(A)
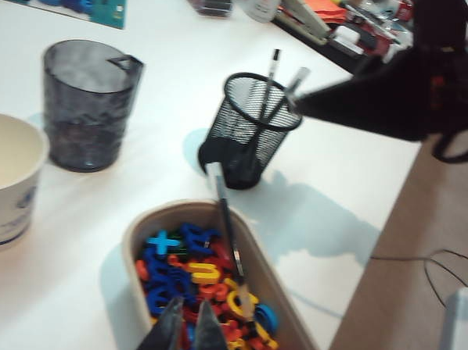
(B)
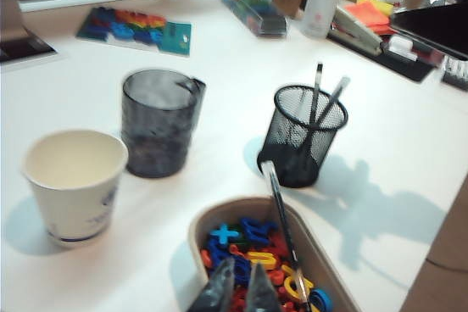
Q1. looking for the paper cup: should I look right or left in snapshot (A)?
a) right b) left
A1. b

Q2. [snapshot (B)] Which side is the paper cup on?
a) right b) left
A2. b

